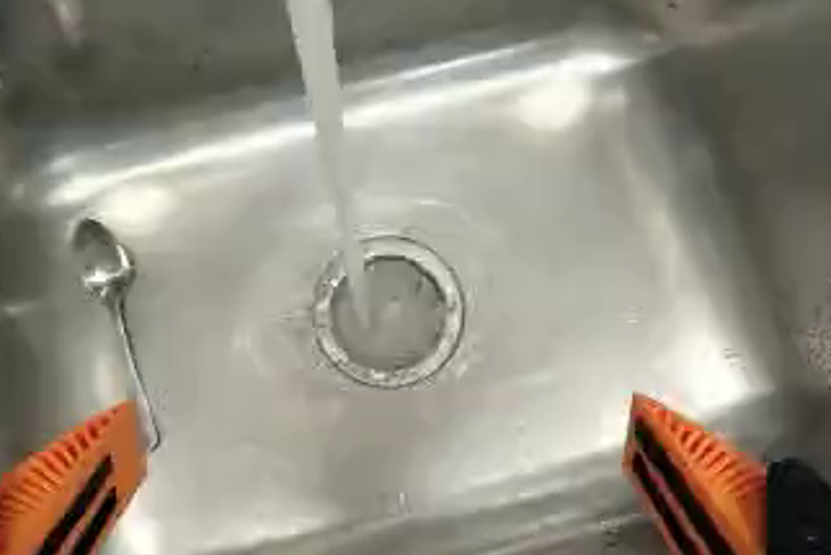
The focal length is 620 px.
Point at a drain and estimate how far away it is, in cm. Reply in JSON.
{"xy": [414, 329], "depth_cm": 45.1}
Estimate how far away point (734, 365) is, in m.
0.43
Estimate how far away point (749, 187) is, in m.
0.42
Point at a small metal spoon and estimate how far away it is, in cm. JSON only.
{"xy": [104, 259], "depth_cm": 44.4}
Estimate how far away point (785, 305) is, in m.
0.41
